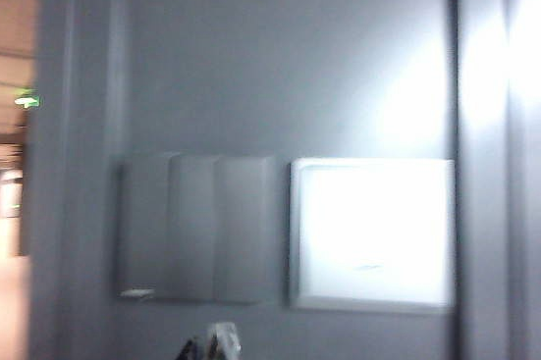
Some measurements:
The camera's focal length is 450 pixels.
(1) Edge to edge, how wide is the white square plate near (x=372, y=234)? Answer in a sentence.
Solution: Measured across, the white square plate near (x=372, y=234) comes to 11.1 centimeters.
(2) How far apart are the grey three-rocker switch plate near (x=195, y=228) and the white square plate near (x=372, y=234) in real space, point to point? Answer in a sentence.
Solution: From the grey three-rocker switch plate near (x=195, y=228) to the white square plate near (x=372, y=234) it is 12.3 centimeters.
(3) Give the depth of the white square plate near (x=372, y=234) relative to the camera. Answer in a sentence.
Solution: Measured from the camera, the white square plate near (x=372, y=234) is 31.0 centimeters away.
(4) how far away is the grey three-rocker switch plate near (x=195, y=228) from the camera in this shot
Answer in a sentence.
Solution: The grey three-rocker switch plate near (x=195, y=228) sits 31.2 centimeters from the camera.
